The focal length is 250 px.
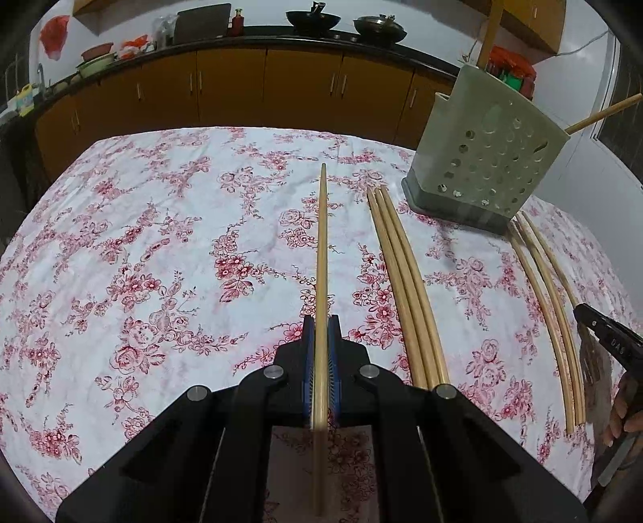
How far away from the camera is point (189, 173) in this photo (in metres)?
0.205

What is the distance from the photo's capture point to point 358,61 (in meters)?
0.929

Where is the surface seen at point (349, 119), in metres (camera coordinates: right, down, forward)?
(0.159, -0.772, 1.193)

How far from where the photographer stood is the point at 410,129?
122.1cm

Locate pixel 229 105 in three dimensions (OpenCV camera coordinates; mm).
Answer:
(-497, -845, 1090)

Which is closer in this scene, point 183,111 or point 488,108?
point 488,108

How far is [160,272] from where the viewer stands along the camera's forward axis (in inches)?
5.32

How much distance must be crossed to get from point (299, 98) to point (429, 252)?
1255 mm

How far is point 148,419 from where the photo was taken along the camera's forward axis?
3.19 inches

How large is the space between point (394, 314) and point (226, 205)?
0.147m

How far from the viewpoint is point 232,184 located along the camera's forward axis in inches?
7.90

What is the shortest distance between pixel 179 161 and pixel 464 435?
0.972 ft

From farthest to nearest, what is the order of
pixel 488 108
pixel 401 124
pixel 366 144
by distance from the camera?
1. pixel 401 124
2. pixel 366 144
3. pixel 488 108

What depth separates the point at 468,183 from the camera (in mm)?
186

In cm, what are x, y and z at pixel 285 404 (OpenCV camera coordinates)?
(-1.0, 4.1, 6.3)

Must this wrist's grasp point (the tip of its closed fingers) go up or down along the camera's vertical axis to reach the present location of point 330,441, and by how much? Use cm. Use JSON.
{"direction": "down", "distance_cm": 5.0}

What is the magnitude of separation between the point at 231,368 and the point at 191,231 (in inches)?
4.00

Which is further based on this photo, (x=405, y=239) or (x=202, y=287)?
(x=405, y=239)

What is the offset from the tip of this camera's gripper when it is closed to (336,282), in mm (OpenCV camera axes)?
(10, -22, 22)

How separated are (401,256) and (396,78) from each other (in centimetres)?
129.2

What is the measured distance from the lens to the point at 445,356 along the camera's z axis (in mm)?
129

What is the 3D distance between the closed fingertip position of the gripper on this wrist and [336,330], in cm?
2.7

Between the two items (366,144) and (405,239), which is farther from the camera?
(366,144)

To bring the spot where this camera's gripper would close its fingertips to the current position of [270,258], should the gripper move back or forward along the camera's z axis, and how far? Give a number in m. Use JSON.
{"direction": "forward", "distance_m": 0.027}

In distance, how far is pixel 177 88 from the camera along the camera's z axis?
0.947 m

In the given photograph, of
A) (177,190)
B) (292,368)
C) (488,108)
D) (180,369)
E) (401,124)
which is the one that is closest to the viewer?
(292,368)

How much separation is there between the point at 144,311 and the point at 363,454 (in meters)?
0.142
